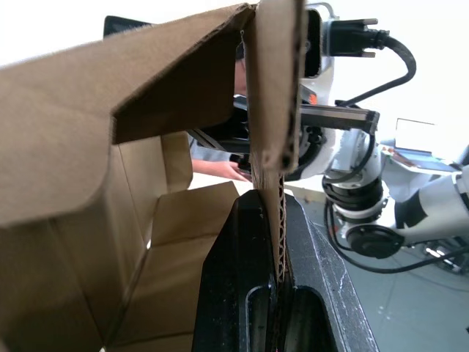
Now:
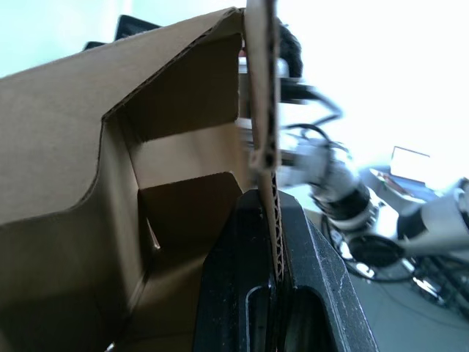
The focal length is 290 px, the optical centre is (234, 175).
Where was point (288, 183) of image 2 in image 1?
hidden
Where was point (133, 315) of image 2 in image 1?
on the gripper
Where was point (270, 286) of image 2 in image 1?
on the gripper
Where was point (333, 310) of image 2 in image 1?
on the gripper
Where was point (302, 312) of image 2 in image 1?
on the gripper
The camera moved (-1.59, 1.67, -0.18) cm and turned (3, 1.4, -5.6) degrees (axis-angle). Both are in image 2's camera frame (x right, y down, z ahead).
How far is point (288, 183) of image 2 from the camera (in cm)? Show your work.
Match in image 1: hidden, so can't triangulate
Depth ≈ 27.8 cm
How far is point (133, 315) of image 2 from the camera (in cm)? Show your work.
Match in image 1: it moves with the camera, so can't triangulate
Depth ≈ 10.5 cm
